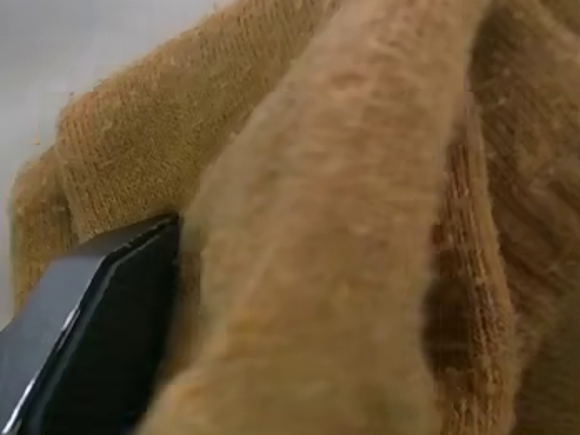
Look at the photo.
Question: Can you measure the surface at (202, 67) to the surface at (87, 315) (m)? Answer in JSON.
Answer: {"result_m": 0.046}

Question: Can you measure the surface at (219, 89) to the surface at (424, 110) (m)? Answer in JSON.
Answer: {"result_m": 0.045}

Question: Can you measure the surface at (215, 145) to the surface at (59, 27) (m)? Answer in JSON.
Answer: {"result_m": 0.054}

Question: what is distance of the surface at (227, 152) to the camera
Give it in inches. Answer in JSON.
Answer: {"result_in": 3.6}

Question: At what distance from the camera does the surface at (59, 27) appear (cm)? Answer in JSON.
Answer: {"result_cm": 13.3}

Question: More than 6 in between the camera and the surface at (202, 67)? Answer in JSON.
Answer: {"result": false}

